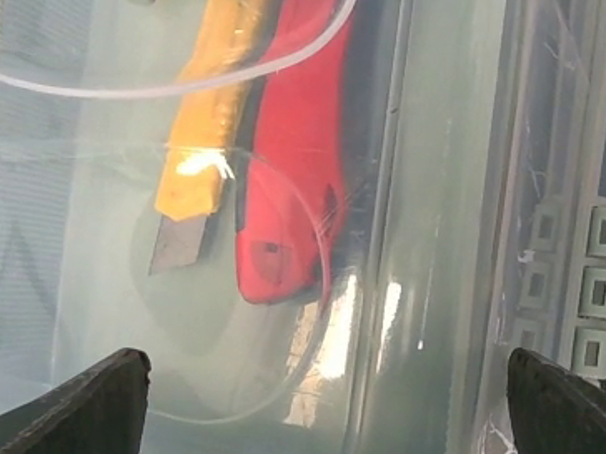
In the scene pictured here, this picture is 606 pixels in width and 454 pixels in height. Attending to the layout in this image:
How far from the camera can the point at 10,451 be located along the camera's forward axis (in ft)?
0.29

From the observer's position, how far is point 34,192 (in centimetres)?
24.8

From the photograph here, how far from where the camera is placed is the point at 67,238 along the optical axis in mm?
257

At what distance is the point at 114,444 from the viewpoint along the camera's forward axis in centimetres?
12.5

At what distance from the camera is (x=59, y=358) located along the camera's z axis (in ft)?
0.83

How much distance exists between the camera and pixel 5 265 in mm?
242

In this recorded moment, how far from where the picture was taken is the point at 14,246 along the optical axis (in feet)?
0.80

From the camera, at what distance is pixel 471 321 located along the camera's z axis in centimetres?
14.1
